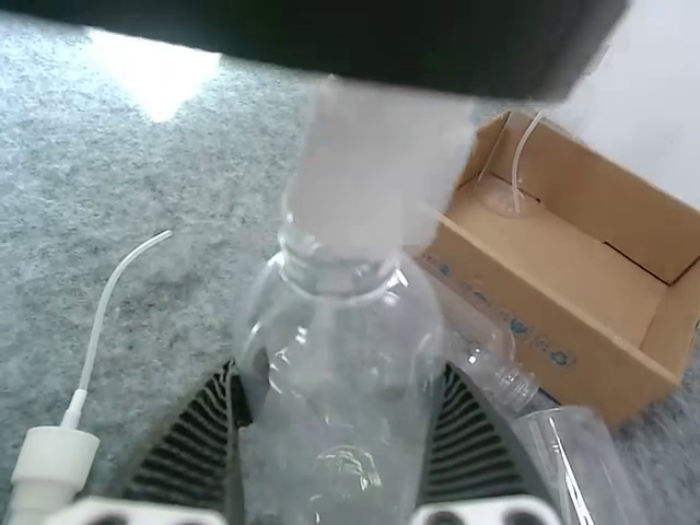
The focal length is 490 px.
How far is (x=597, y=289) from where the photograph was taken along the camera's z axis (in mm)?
302

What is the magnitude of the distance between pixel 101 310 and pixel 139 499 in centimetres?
14.7

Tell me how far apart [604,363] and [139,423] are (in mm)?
201

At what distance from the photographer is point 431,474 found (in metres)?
0.093

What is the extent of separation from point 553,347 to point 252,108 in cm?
24.1

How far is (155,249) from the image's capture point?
24.3 centimetres

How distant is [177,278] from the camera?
0.775 ft

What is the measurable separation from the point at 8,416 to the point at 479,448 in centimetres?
17.9

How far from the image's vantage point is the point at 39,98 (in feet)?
0.958

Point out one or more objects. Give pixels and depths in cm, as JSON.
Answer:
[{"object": "bare bottle", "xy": [491, 362], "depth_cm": 24.3}]

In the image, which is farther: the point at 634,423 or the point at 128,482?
the point at 634,423

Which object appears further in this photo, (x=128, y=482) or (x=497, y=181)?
(x=497, y=181)

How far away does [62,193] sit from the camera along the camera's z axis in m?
0.253

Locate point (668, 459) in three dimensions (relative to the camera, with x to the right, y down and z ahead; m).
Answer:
(0.147, 0.094, 0.235)

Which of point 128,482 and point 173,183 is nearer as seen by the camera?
point 128,482

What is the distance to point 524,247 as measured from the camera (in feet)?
1.021

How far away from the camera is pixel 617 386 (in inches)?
8.98

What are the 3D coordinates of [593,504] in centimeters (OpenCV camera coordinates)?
(9.9, 10.3, 21.1)
